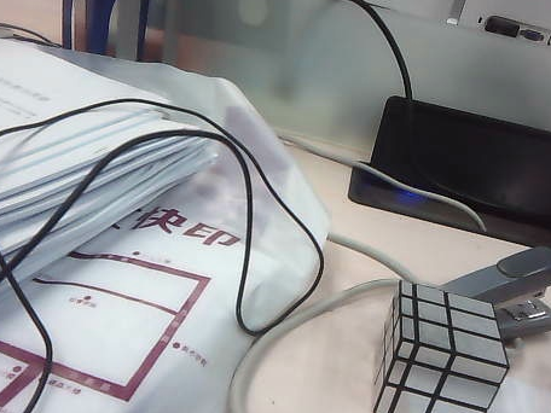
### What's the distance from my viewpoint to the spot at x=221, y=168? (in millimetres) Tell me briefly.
It's 466 mm away.

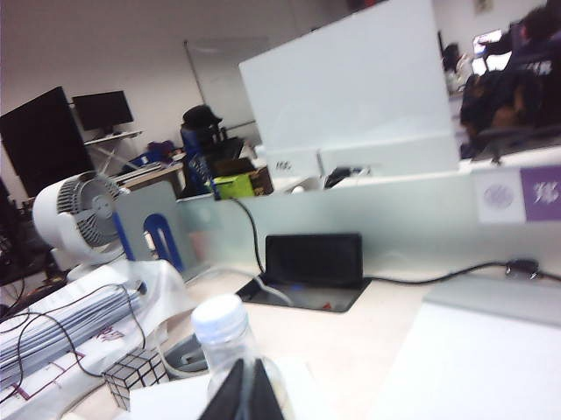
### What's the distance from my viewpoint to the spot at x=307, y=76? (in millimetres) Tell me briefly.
It's 864 mm away.

